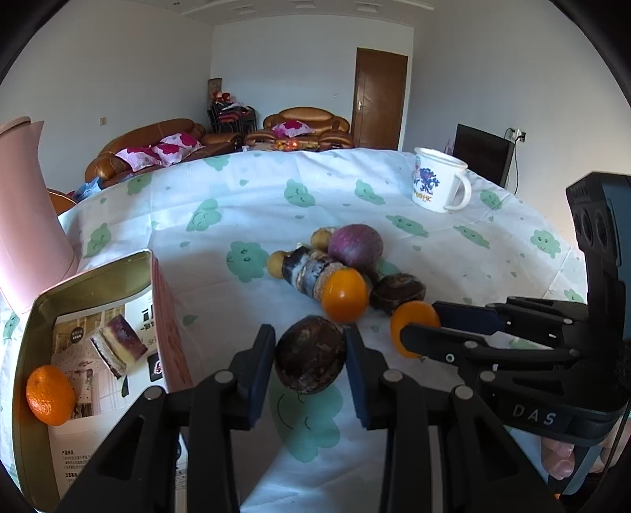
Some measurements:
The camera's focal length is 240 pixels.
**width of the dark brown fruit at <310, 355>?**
around 0.033 meters

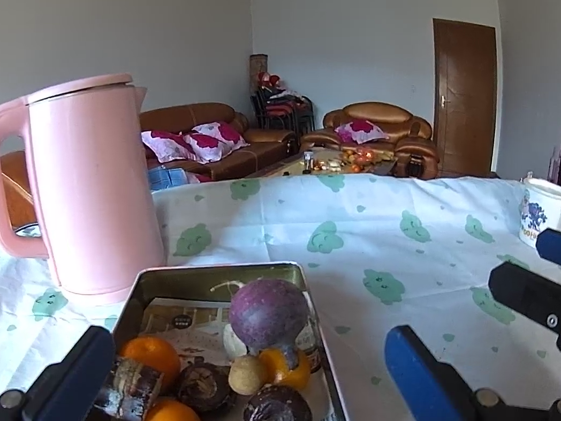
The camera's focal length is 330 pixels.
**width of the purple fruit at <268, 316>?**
around 0.049 meters

